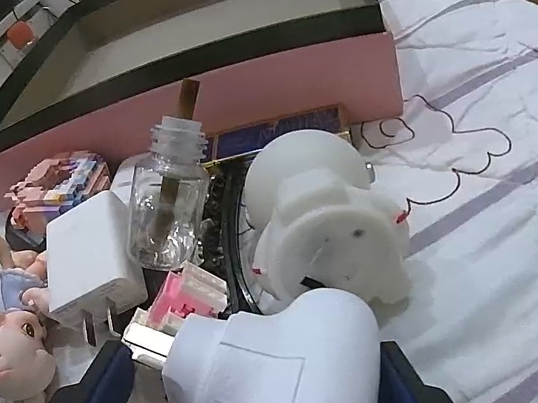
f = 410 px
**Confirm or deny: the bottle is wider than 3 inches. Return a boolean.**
False

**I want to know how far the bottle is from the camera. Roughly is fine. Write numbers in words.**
Six inches

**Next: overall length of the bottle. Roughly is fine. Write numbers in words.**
Two inches

